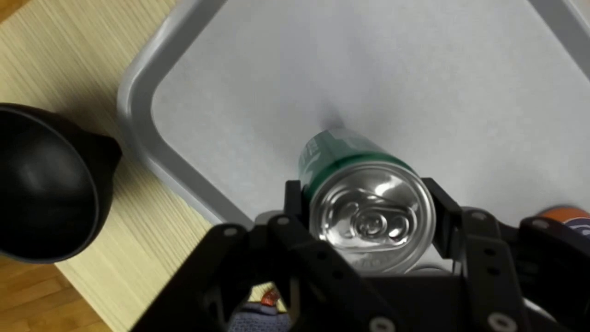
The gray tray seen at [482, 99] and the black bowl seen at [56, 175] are 352 millimeters apart.
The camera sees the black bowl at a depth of 289 millimeters.
